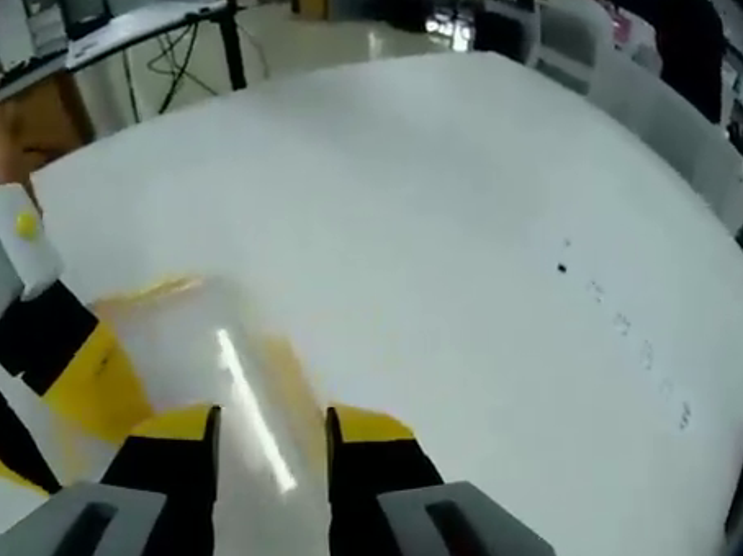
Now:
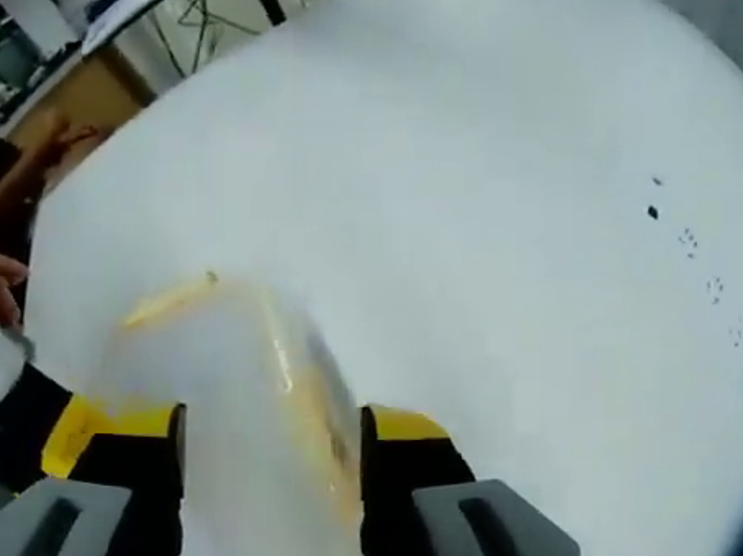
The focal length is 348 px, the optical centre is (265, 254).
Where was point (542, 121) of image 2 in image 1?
[471, 192]
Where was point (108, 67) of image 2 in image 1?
[61, 95]
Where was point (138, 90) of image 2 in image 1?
[81, 126]
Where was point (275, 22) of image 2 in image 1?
[237, 86]
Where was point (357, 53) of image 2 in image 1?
[319, 122]
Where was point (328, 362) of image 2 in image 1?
[288, 365]
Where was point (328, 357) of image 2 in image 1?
[287, 361]
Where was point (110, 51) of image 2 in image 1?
[70, 78]
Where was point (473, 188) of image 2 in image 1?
[411, 237]
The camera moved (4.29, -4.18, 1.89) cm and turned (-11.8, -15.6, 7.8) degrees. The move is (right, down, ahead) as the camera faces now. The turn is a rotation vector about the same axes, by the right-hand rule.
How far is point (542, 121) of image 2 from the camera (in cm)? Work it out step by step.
Match in image 1: (471, 192)
Lens distortion: too large to triangulate
Depth by eye ≈ 19.4 cm
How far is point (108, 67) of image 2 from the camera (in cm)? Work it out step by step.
Match in image 1: (61, 95)
Lens distortion: too large to triangulate
Depth by eye ≈ 155.0 cm
